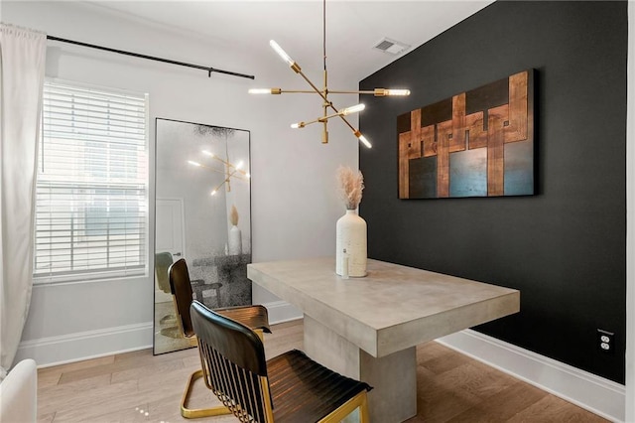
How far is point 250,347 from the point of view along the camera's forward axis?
92 cm

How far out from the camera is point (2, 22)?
229 cm

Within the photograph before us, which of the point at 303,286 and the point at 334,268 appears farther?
the point at 334,268

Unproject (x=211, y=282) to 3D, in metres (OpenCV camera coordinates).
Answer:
(-1.01, 0.68, 2.96)

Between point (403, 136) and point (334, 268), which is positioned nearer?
point (334, 268)

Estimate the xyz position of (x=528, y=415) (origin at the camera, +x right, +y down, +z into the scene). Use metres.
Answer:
(1.25, 1.20, 1.84)

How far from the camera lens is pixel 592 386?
6.17 ft

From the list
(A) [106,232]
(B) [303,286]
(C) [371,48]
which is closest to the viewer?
(B) [303,286]

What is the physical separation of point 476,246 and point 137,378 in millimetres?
2793

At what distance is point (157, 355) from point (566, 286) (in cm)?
310

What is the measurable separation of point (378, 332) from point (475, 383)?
161 centimetres

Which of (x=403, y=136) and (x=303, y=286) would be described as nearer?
(x=303, y=286)

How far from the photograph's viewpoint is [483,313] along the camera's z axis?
4.63 feet

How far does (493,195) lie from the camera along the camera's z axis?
240 centimetres

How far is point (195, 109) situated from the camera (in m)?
2.98

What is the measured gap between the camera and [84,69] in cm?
254

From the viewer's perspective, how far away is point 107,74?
262cm

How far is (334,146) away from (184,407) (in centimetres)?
295

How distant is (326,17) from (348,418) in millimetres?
2893

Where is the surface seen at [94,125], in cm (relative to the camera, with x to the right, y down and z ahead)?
(-184, -71, 257)

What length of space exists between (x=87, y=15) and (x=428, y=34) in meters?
2.92

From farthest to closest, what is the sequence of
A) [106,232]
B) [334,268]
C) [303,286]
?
[106,232], [334,268], [303,286]

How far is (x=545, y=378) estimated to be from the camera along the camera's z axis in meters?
2.12
